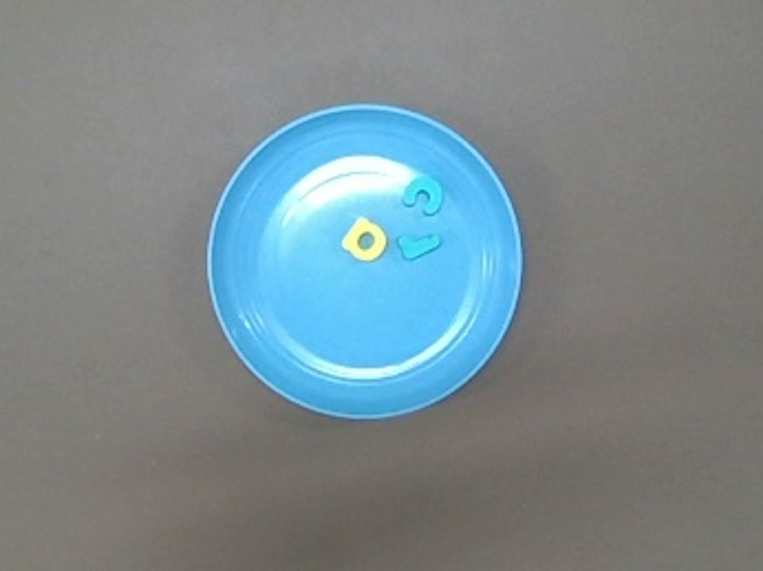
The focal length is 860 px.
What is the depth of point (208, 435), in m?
0.579
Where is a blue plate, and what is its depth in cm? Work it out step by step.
Pixel: (294, 325)
Edges: (208, 261), (523, 261)
Size in the image = 523 - 208 = 315 px
True size ≈ 19.8 cm
Distance = focal length · true size / size in the image = 860 · 19.8 / 315 = 54.1 cm
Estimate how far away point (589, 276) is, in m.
0.559
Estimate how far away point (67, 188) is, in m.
0.559
